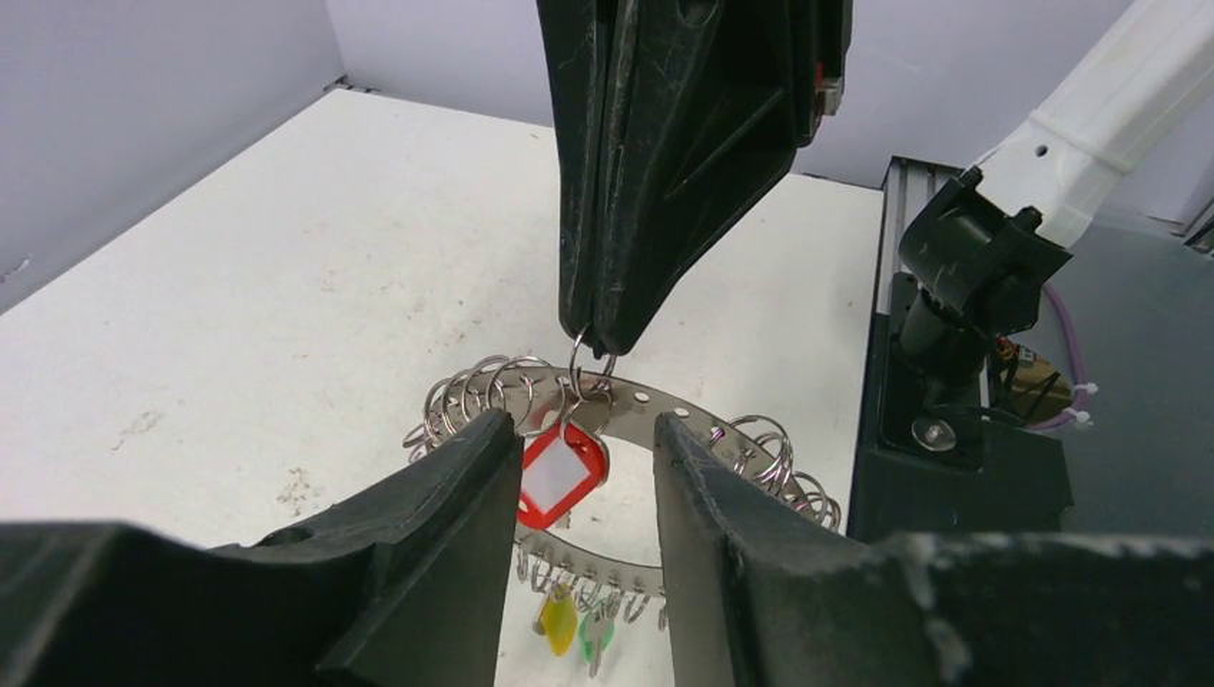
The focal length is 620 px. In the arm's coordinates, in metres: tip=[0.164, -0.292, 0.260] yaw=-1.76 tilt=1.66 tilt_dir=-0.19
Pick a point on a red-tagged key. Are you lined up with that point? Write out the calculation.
Red-tagged key: pixel (563, 464)
Where the gripper would land if it went straight down: (582, 488)
Error right in the image ≈ -0.006 m
Error up in the image ≈ 0.006 m
Image right, in the arm's axes = (cos(yaw), sin(yaw)) = (cos(-1.76), sin(-1.76)) = (-0.188, -0.982)
Image up, in the arm's axes = (-sin(yaw), cos(yaw)) = (0.982, -0.188)
Move = error right * image right + error up * image up = -0.006 * (-0.188, -0.982) + 0.006 * (0.982, -0.188) = (0.007, 0.005) m
New position = tip + move = (0.164, -0.292) + (0.007, 0.005) = (0.171, -0.287) m
Length of the move = sqrt(0.007^2 + 0.005^2) = 0.009 m
Lined up (within 0.02 m)? 0.009 < 0.02, so yes
